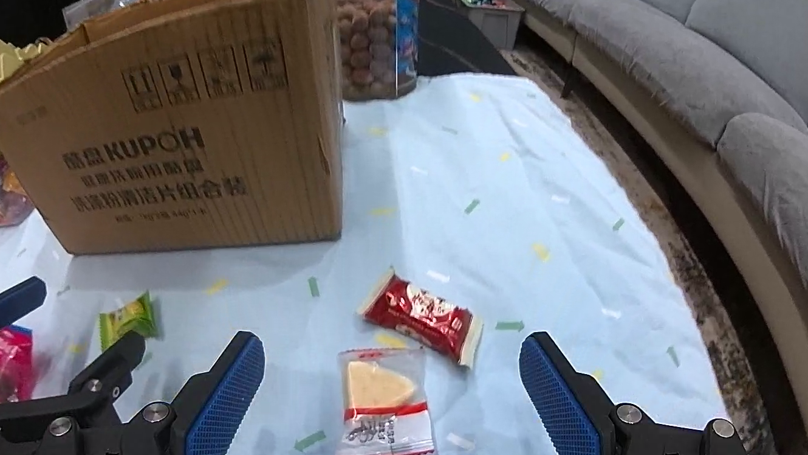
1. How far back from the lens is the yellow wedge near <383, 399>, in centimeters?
Depth: 15.8 centimeters.
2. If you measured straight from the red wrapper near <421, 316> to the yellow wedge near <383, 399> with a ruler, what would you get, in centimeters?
Just about 4.4 centimeters.
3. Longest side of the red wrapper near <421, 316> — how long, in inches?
I'd say 2.3 inches.
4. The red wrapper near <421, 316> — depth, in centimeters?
The camera is 17.8 centimeters from the red wrapper near <421, 316>.
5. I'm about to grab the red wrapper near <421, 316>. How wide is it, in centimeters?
2.3 centimeters, roughly.
